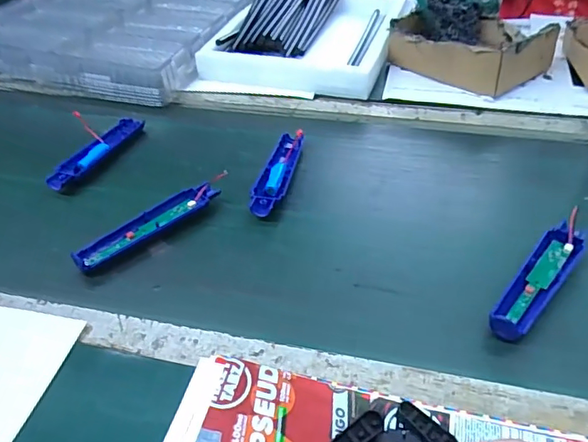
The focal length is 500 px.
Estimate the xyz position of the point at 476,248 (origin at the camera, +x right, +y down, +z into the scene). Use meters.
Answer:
(0.192, 0.029, 0.527)

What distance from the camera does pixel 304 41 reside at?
0.867 metres

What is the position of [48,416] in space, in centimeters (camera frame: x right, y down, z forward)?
(-19.1, 15.2, 38.9)

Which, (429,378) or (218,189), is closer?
(429,378)

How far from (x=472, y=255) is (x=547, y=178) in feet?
0.656

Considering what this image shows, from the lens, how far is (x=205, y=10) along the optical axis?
103.3cm

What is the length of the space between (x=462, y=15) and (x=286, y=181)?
1.434 feet

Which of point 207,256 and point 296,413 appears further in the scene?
point 207,256

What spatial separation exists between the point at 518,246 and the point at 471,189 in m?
0.105

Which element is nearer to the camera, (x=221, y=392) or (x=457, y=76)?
(x=221, y=392)

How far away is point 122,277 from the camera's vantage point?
51.9 cm

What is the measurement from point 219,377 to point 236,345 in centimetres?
4.9

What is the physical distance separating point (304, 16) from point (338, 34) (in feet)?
0.281

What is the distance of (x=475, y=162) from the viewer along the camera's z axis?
2.142 feet

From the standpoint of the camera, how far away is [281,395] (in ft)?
1.252

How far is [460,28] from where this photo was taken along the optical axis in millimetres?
796

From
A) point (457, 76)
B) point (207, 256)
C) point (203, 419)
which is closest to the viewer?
point (203, 419)

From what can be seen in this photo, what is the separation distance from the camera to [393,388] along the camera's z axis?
1.316 ft

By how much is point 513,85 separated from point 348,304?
49.7 centimetres

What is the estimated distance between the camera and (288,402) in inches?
14.89

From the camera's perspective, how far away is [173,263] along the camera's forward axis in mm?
529

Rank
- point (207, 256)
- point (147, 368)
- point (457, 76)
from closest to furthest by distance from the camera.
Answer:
1. point (147, 368)
2. point (207, 256)
3. point (457, 76)

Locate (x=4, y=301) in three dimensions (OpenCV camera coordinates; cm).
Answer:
(-27.8, 7.7, 47.9)
